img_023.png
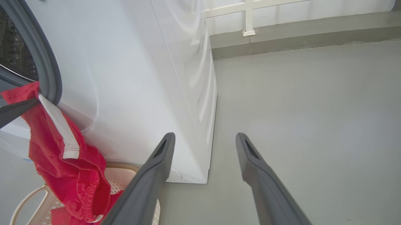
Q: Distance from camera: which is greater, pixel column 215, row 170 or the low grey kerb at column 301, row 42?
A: Seen from the camera, of pixel column 215, row 170 and the low grey kerb at column 301, row 42 the further one is the low grey kerb at column 301, row 42.
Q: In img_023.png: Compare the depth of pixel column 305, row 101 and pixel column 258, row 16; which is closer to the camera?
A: Between pixel column 305, row 101 and pixel column 258, row 16, the one that comes first in depth is pixel column 305, row 101.
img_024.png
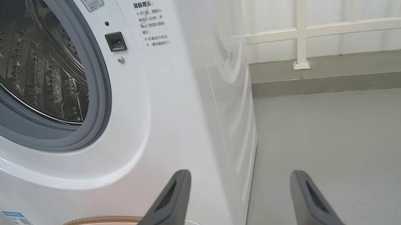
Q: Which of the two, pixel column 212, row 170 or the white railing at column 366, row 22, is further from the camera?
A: Out of pixel column 212, row 170 and the white railing at column 366, row 22, the one further from the camera is the white railing at column 366, row 22.
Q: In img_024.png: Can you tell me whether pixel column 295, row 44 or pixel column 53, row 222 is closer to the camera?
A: Of pixel column 295, row 44 and pixel column 53, row 222, the lower depth value goes to pixel column 53, row 222.
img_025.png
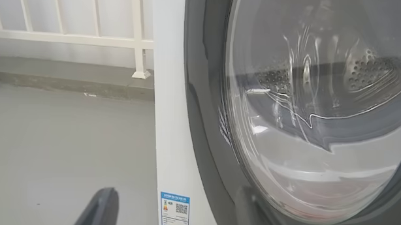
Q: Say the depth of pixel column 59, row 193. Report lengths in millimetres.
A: Relative to the camera, pixel column 59, row 193 sits at a depth of 862 mm.
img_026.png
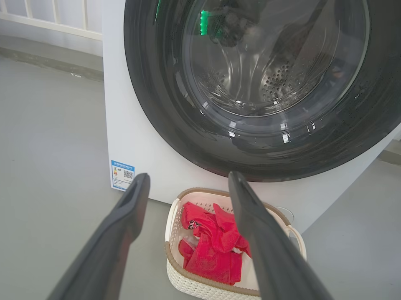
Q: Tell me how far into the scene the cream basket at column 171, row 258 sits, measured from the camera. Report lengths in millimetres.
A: The cream basket at column 171, row 258 lies at roughly 379 mm from the camera.
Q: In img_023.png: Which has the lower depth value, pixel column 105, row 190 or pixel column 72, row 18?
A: Depth-wise, of pixel column 105, row 190 and pixel column 72, row 18, the nearer is pixel column 72, row 18.
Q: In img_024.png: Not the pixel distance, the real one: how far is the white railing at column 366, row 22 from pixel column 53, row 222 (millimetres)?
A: A string stretched from the white railing at column 366, row 22 to pixel column 53, row 222 would measure 1266 mm.
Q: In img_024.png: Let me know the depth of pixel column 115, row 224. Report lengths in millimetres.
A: Pixel column 115, row 224 appears at a camera distance of 524 mm.
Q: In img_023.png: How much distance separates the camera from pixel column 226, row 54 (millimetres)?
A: In camera coordinates, pixel column 226, row 54 has a depth of 911 mm.
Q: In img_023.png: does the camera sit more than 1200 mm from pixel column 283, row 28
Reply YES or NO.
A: NO
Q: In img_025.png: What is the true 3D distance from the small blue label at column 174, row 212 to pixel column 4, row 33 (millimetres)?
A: The distance separating the small blue label at column 174, row 212 and pixel column 4, row 33 is roughly 1350 mm.
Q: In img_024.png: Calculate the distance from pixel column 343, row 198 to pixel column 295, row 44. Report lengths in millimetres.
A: The 3D distance between pixel column 343, row 198 and pixel column 295, row 44 comes to 768 mm.
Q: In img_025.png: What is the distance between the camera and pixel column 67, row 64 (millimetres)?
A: Looking through the camera, pixel column 67, row 64 is about 1554 mm away.
